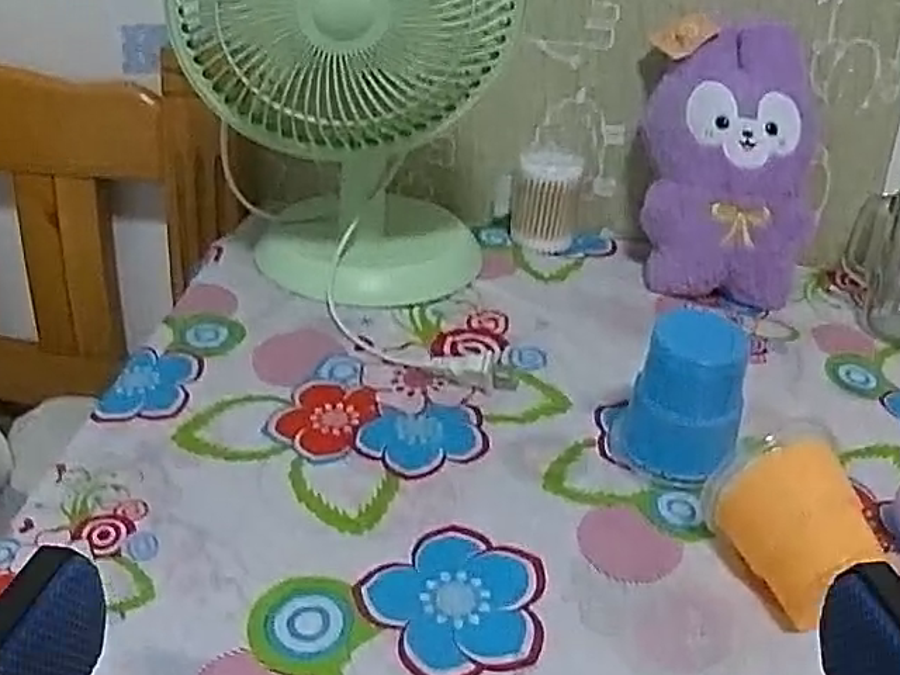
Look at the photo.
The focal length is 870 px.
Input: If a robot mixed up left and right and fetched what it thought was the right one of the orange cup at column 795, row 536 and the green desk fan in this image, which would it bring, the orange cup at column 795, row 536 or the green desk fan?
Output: the green desk fan
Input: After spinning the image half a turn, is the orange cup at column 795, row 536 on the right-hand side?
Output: no
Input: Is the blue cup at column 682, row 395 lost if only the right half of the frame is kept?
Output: no
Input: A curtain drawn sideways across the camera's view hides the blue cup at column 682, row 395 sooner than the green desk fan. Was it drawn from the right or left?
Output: right
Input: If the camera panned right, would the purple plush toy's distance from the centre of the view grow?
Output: no
